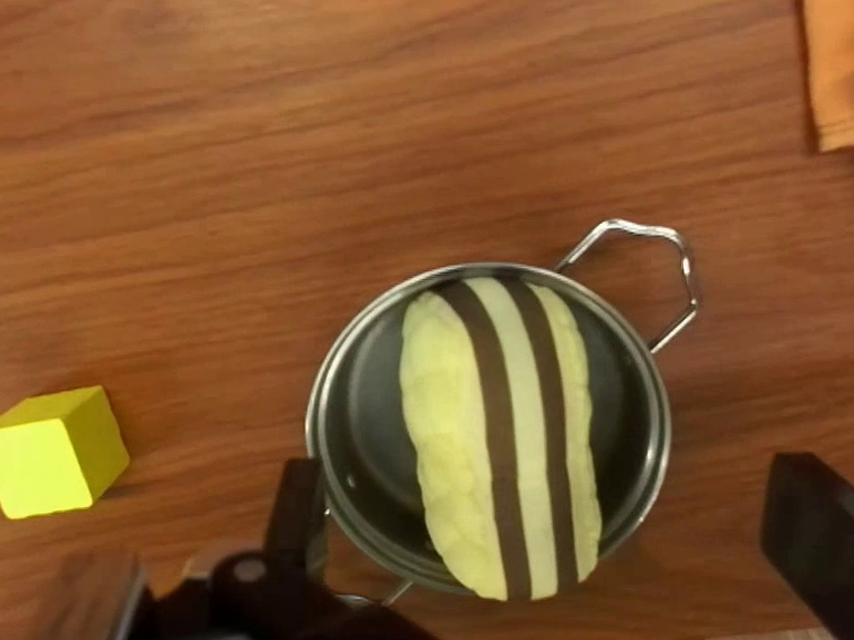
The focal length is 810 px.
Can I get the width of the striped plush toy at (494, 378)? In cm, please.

4.4 centimetres

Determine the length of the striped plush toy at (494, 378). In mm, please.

84 millimetres

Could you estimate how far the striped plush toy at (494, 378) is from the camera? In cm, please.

19.3 centimetres

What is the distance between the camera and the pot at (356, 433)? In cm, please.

25.7 centimetres

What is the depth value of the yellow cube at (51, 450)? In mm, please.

245 millimetres

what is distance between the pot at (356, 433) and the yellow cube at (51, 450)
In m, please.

0.092 metres

